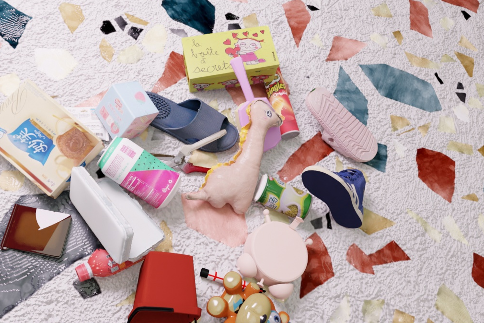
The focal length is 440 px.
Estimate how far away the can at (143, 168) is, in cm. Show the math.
Edge pixels: (104, 150), (174, 195)
Actual size across the view: about 17.3 cm
Size in the image = sqrt((174 - 104)^2 + (195 - 150)^2) = 83 px
Distance = focal length * actual size / size in the image = 440 * 17.3 / 83 = 91.7 cm
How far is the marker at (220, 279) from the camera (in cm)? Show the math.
Edge pixels: (200, 271), (265, 291)
Actual size across the view: about 14.2 cm
Size in the image = sqrt((265 - 200)^2 + (291 - 271)^2) = 68 px
Distance = focal length * actual size / size in the image = 440 * 14.2 / 68 = 91.9 cm
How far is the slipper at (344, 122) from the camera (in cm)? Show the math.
Edge pixels: (306, 96), (372, 159)
Actual size across the view: about 23.2 cm
Size in the image = sqrt((372 - 306)^2 + (159 - 96)^2) = 91 px
Distance = focal length * actual size / size in the image = 440 * 23.2 / 91 = 112.2 cm
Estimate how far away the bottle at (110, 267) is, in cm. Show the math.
Edge pixels: (76, 271), (144, 257)
Actual size across the view: about 13.5 cm
Size in the image = sqrt((144 - 76)^2 + (271 - 257)^2) = 69 px
Distance = focal length * actual size / size in the image = 440 * 13.5 / 69 = 86.1 cm
